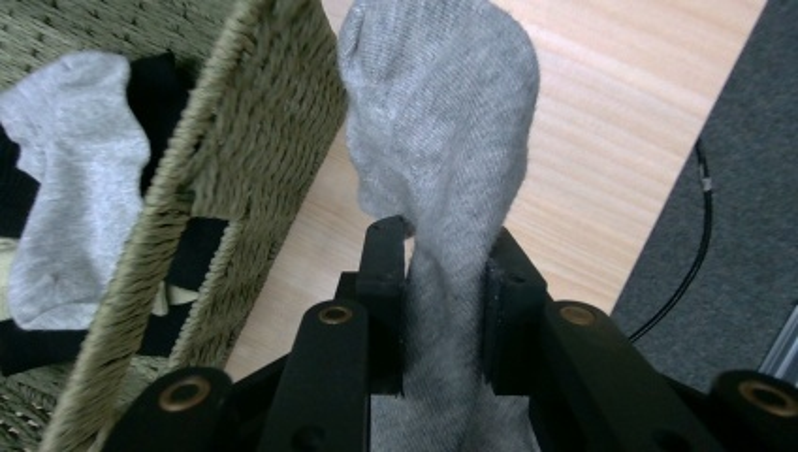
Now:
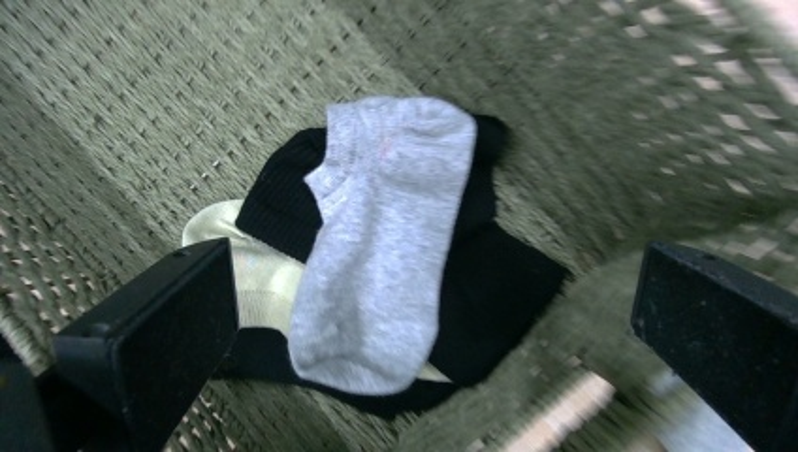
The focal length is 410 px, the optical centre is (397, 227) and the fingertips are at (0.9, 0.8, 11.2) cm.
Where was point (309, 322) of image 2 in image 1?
[20, 280]
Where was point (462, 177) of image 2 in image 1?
[124, 109]
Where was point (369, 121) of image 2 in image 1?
[27, 91]
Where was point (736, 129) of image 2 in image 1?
out of view
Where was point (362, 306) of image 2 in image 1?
[92, 254]
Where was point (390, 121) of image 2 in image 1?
[44, 84]
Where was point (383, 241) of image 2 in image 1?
[95, 193]
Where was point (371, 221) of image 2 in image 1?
[73, 178]
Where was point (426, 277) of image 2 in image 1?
[132, 208]
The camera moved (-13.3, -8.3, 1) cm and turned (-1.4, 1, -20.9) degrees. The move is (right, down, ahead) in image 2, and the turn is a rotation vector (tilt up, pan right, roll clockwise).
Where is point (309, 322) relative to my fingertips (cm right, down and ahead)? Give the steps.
In image 1: (20, 280)
Lens distortion: small
Corrected for the turn = (20, 280) rotated by (1.4, -1, 20.9) degrees = (14, 129)
Shift in x = 14 - 309 = -295 px
Pixels from centre = 14 - 397 = -383 px
Depth = (focal length × move right - pixels from centre × move ahead) / shift = (410 × (-13.3) - (-383) × 1) / (-295) = (-5453 - (-383)) / (-295) = -5070 / (-295) = 17.2 cm
Right of the camera = (x - centre x) × depth / focal length = (309 - 397) × 17.2 / 410 = -3.7 cm
Down from the camera = (y - centre y) × depth / focal length = (322 - 227) × 17.2 / 410 = 4.0 cm
Offset = (right, down, depth) - fingertips = (-3.7, 4.0, 17.2) - (0.9, 0.8, 11.2) = (-4.6, 3.2, 6.0) cm
Between the fingers? no
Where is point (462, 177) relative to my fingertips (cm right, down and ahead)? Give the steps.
In image 1: (124, 109)
Lens distortion: small
Corrected for the turn = (124, 109) rotated by (1.4, -1, 20.9) degrees = (174, 4)
Shift in x = 174 - 462 = -288 px
Pixels from centre = 174 - 397 = -223 px
Depth = (focal length × move right - pixels from centre × move ahead) / shift = (410 × (-13.3) - (-223) × 1) / (-288) = (-5453 - (-223)) / (-288) = -5230 / (-288) = 18.2 cm
Right of the camera = (x - centre x) × depth / focal length = (462 - 397) × 18.2 / 410 = 2.9 cm
Down from the camera = (y - centre y) × depth / focal length = (177 - 227) × 18.2 / 410 = -2.2 cm
Offset = (right, down, depth) - fingertips = (2.9, -2.2, 18.2) - (0.9, 0.8, 11.2) = (2.0, -3.0, 7.0) cm
Between the fingers? no
